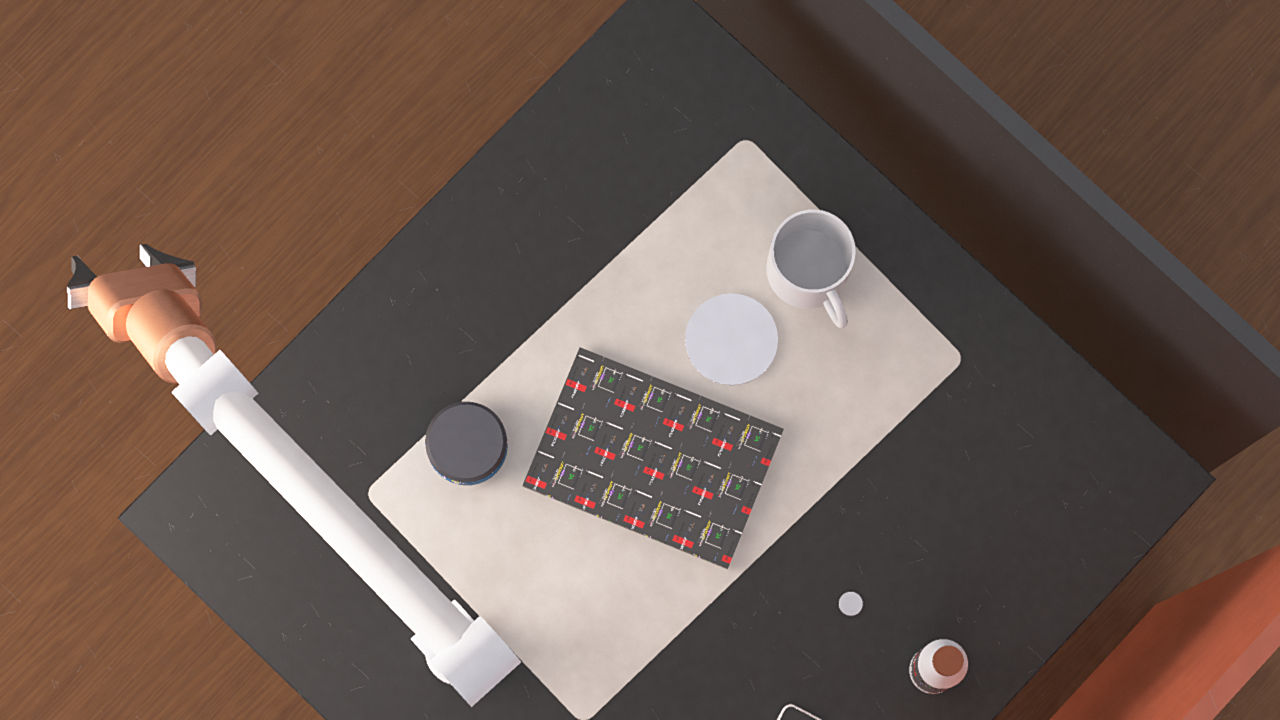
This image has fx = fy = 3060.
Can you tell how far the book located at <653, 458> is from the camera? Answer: 10.5 feet
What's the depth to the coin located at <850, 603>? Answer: 10.5 feet
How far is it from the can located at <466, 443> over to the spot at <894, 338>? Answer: 1.5 feet
